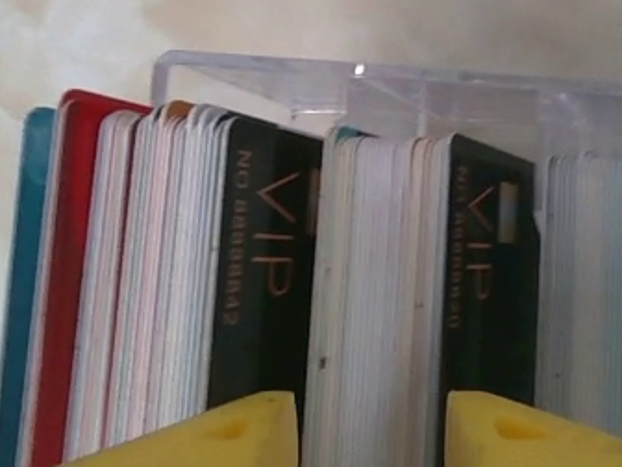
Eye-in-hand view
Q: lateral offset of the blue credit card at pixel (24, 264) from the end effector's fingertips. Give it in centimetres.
4.8 cm left

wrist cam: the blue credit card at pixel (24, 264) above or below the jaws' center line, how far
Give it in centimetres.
1.5 cm up

